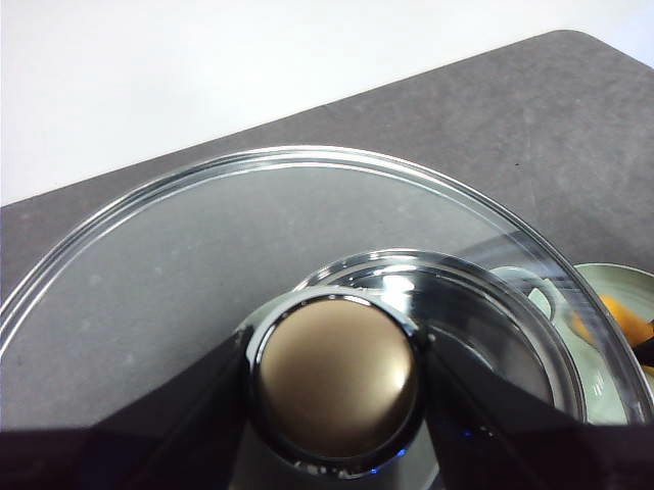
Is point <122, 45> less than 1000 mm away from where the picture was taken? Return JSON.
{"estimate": true}
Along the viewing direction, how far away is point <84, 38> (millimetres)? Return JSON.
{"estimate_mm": 592}
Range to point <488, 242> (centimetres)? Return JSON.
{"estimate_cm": 19.1}
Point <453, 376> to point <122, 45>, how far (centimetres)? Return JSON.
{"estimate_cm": 67.0}
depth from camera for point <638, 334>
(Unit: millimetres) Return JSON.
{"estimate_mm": 482}
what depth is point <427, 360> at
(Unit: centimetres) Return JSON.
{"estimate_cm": 11.1}
